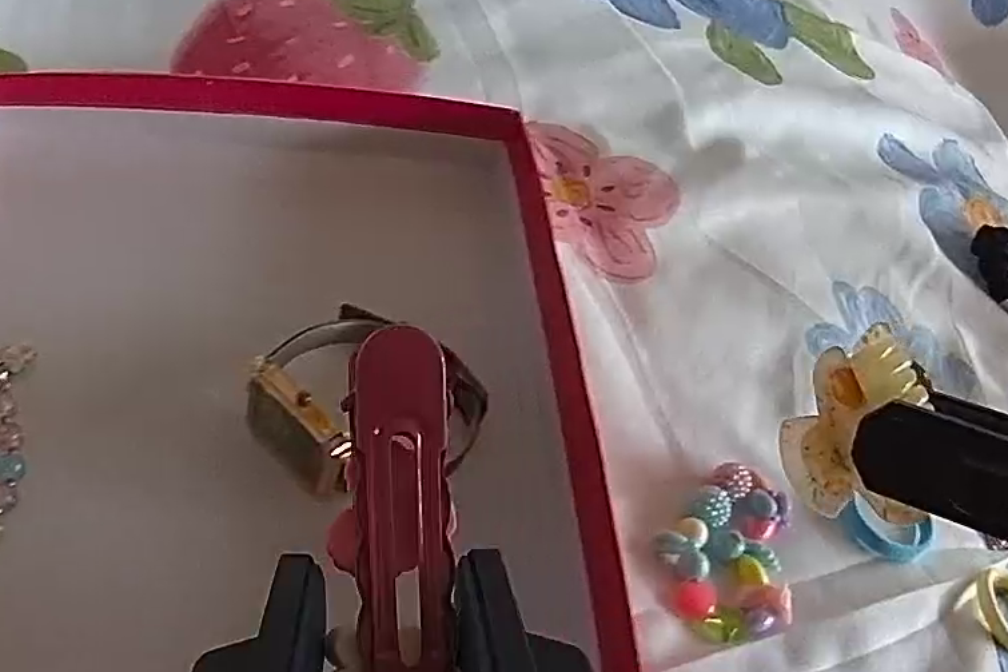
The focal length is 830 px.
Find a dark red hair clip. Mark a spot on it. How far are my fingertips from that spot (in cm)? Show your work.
Where the fingertips would meet: at (389, 583), depth ~ 13.1 cm
Dark red hair clip: at (401, 511), depth ~ 12.3 cm
Forward = object depth - fingertip depth = 12.3 - 13.1 = -0.8 cm
Right of the fingertips ~ 0.2 cm
Down from the fingertips ~ -1.3 cm
Straight-line distance = sqrt(forward**2 + right**2 + down**2) = sqrt((-0.8)**2 + 0.2**2 + (-1.3)**2) = 1.5 cm
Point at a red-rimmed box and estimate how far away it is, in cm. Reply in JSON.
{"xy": [552, 310], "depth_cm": 24.1}
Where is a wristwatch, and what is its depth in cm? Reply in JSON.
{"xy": [305, 410], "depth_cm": 20.4}
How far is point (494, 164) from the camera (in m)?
0.299
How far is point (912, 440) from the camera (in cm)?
13.8
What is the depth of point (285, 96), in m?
0.284
